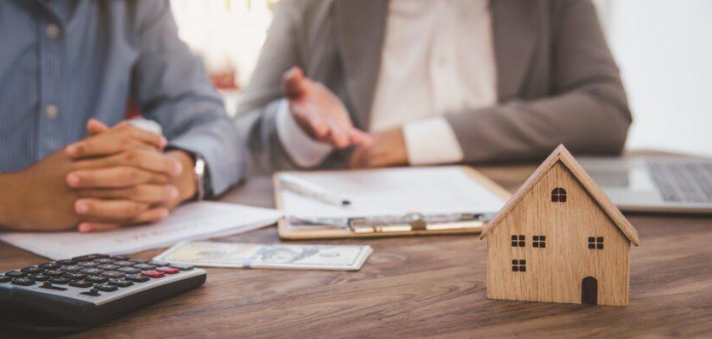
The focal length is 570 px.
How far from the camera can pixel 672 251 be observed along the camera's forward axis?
0.60 m

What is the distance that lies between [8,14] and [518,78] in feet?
3.81

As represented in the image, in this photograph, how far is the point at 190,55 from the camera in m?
1.29

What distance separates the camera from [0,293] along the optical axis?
1.33 feet

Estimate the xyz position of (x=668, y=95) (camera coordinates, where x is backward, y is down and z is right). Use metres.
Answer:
(-3.03, -0.39, 1.66)

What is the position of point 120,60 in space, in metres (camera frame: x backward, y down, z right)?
(-1.20, -0.23, -0.50)

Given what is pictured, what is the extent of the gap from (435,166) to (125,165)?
64cm

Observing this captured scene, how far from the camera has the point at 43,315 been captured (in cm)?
41

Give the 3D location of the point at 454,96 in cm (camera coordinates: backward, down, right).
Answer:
(-153, -20, 26)

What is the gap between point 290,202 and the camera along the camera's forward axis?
83 cm

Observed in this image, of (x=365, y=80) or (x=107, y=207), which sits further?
(x=365, y=80)

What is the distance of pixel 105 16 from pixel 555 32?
1.12 metres

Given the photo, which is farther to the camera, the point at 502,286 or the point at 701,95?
the point at 701,95

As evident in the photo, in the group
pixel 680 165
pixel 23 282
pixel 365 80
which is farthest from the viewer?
pixel 365 80

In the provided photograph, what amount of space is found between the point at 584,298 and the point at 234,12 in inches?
159

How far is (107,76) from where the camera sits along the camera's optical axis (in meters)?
1.20

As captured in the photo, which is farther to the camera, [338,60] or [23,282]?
[338,60]

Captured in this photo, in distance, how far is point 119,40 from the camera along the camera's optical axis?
121cm

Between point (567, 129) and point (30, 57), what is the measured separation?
1.15 metres

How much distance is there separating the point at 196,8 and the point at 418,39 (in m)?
3.00

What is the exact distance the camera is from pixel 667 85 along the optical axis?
9.88 ft

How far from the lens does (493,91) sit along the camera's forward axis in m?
1.53

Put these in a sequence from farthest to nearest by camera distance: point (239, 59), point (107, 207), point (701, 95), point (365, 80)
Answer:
point (239, 59) > point (701, 95) > point (365, 80) > point (107, 207)
